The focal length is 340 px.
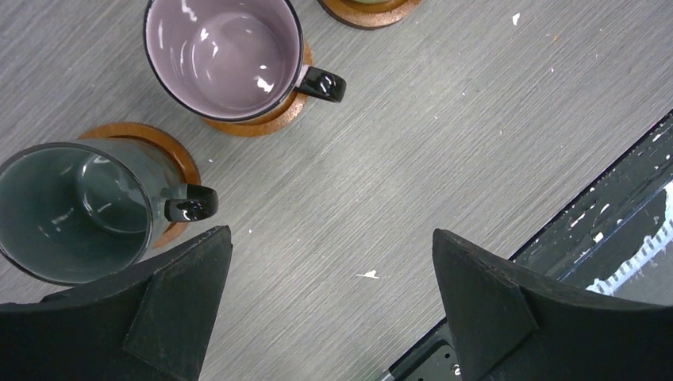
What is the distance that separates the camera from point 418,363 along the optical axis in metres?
0.38

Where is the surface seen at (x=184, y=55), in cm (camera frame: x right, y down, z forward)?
(-10.3, -9.3, 23.2)

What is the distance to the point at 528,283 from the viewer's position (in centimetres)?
8.4

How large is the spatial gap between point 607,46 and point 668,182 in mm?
174

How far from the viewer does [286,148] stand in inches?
12.15

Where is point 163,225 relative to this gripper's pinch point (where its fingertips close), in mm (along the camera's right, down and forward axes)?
(-113, 4, 78)

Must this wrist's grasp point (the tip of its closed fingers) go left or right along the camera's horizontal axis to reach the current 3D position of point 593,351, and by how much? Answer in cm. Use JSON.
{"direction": "right", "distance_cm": 4.5}

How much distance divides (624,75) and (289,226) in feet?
1.22

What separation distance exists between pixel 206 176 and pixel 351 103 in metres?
0.14

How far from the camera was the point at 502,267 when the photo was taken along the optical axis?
9.6 cm

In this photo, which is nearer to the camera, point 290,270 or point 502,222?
point 290,270

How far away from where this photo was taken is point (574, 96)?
343 mm

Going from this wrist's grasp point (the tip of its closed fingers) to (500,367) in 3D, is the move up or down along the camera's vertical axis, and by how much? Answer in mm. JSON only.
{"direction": "down", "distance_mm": 27}

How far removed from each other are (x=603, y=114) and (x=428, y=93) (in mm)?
196

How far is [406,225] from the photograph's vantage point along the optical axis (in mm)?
344

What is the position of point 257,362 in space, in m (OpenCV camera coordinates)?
(-0.081, 0.174, 0.350)

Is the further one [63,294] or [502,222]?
[502,222]

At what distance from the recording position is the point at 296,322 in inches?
13.69

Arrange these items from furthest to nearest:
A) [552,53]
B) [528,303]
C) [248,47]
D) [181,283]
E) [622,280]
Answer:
[622,280] → [552,53] → [248,47] → [181,283] → [528,303]

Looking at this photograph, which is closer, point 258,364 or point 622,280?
point 258,364

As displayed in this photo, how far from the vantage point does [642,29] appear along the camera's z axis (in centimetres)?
33.9

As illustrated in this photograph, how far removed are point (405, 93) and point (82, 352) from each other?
0.30m

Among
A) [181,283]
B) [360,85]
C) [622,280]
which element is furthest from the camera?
[622,280]

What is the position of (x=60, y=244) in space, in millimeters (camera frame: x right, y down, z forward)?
(-191, 35, 235)

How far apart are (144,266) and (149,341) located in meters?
0.02

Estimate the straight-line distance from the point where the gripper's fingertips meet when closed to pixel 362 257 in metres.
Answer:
0.20

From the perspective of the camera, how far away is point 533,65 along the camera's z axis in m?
0.33
